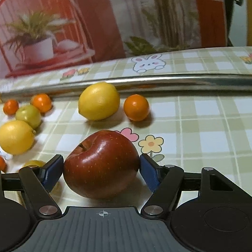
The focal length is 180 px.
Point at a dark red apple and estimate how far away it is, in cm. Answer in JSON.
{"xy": [101, 164], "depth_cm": 12.0}
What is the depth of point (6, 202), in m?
0.06
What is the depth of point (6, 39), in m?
0.66
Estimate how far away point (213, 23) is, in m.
0.46
